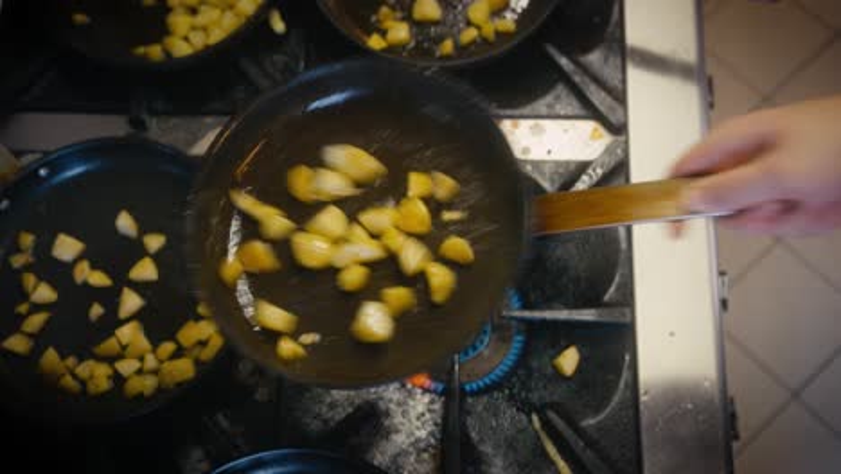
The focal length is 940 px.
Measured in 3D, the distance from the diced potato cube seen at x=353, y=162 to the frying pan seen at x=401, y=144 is 49 millimetres.
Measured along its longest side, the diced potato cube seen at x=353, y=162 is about 58 millimetres.
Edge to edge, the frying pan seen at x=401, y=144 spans 269 millimetres.
